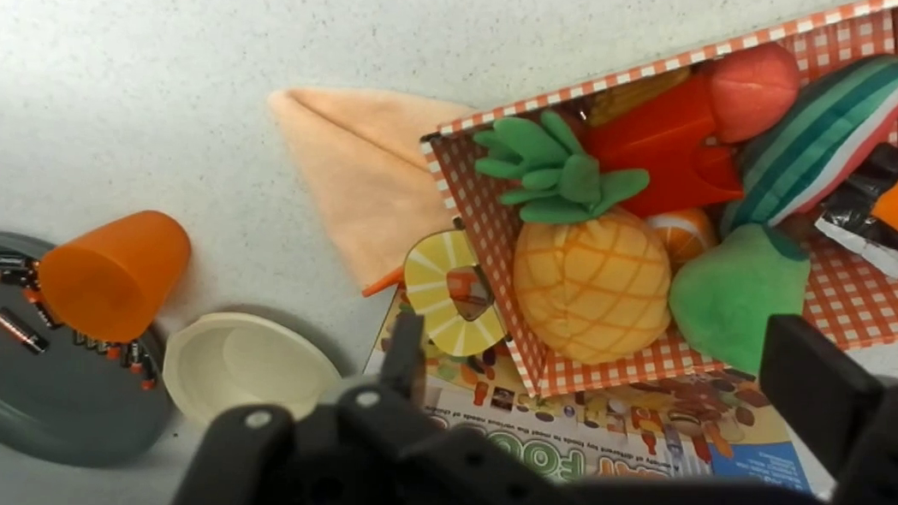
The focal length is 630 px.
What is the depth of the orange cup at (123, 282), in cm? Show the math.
Actual size: about 7.9 cm
Edges: (98, 227), (145, 330)
Apparent size = sqrt((145 - 98)^2 + (330 - 227)^2) = 113 px
Depth = focal length * actual size / apparent size = 630 * 7.9 / 113 = 44.0 cm
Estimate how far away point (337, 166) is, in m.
0.41
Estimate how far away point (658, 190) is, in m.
0.34
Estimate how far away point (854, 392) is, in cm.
12.4
